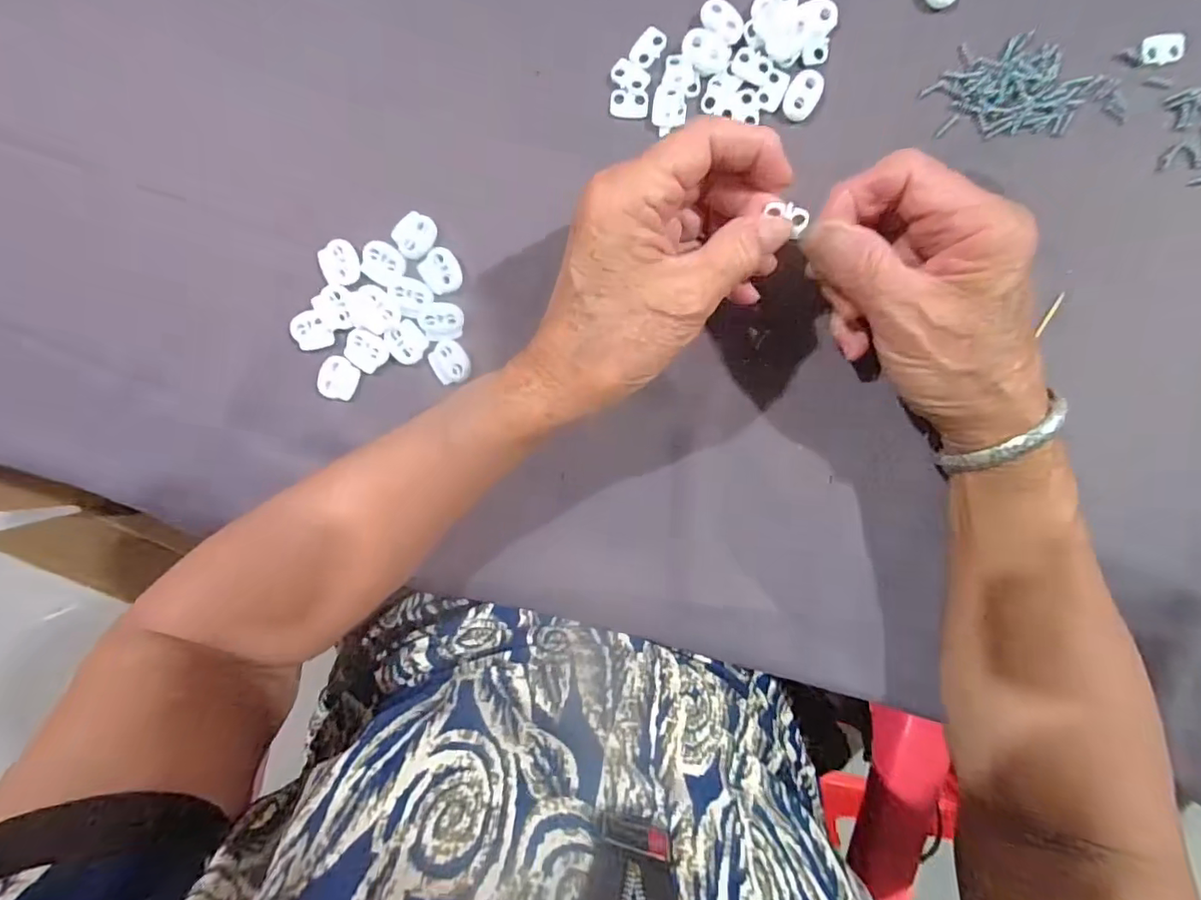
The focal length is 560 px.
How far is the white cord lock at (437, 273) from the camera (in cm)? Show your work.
Opposite edges: (426, 253), (457, 290)
Physical size ~ 2.4 cm
Apparent size = sqrt((457 - 426)**2 + (290 - 253)**2) = 48 px
Distance = focal length * physical size / apparent size = 560 * 2.4 / 48 = 28.0 cm
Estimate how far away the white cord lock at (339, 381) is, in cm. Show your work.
Opposite edges: (339, 355), (339, 400)
Physical size ~ 2.4 cm
Apparent size = 400 - 355 = 45 px
Distance = focal length * physical size / apparent size = 560 * 2.4 / 45 = 29.9 cm
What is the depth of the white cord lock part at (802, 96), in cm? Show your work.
Opposite edges: (817, 71), (788, 120)
Physical size ~ 2.7 cm
Apparent size = sqrt((817 - 788)**2 + (120 - 71)**2) = 57 px
Distance = focal length * physical size / apparent size = 560 * 2.7 / 57 = 26.5 cm
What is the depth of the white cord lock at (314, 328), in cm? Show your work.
Opposite edges: (297, 314), (323, 349)
Physical size ~ 2.3 cm
Apparent size = sqrt((323 - 297)**2 + (349 - 314)**2) = 44 px
Distance = focal length * physical size / apparent size = 560 * 2.3 / 44 = 29.3 cm
